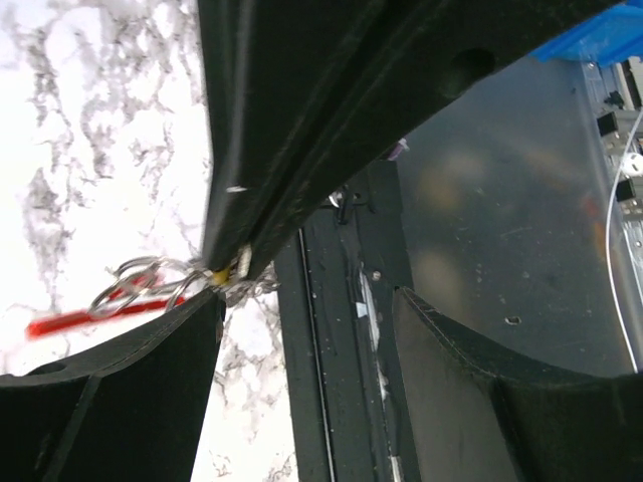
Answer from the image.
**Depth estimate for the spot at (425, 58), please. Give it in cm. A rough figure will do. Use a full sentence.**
The spot at (425, 58) appears at a camera distance of 6 cm.

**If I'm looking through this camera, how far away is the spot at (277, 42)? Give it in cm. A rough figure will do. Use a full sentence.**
The z-distance from the camera to the spot at (277, 42) is 6 cm.

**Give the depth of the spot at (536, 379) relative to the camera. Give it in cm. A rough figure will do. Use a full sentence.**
Relative to the camera, the spot at (536, 379) sits at a depth of 6 cm.

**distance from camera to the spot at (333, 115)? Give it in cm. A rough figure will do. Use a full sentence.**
Along the camera's viewing axis, the spot at (333, 115) is 7 cm out.

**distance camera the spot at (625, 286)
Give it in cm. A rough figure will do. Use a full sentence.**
By my estimate, the spot at (625, 286) is 57 cm from the camera.

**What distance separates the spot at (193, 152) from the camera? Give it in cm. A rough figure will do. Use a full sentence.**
The spot at (193, 152) appears at a camera distance of 41 cm.

